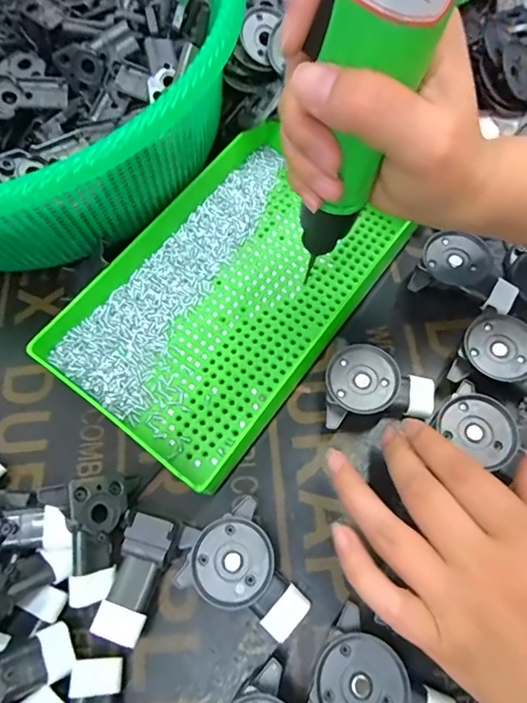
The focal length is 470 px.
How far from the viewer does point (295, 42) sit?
168mm

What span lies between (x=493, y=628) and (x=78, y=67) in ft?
1.377

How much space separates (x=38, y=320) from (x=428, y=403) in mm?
284

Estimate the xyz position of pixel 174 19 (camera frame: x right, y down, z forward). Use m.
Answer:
(-0.069, -0.257, 0.361)

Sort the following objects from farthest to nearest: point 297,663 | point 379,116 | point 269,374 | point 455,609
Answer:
point 269,374 → point 297,663 → point 455,609 → point 379,116

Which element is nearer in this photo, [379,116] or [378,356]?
[379,116]

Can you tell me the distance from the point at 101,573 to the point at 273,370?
0.503 feet

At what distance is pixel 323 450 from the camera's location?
289 millimetres

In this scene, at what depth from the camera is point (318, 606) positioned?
0.256m

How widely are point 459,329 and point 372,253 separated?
7.9cm

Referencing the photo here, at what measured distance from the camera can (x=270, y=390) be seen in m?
0.297

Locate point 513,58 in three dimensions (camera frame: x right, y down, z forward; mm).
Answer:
(188, -221, 351)

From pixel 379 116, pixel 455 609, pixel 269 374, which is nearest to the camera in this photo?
pixel 379 116

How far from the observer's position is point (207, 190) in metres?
0.355

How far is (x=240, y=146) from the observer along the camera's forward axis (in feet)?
1.160

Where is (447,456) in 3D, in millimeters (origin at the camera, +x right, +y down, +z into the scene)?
(89, 50, 224)

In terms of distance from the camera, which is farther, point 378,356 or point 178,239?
point 178,239

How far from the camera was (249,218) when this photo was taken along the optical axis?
349 millimetres

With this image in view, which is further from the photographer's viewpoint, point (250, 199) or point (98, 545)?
point (250, 199)

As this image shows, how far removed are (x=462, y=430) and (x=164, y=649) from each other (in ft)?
0.665

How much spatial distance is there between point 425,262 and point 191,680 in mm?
282

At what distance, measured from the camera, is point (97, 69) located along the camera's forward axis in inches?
13.58

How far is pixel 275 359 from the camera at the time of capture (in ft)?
0.998
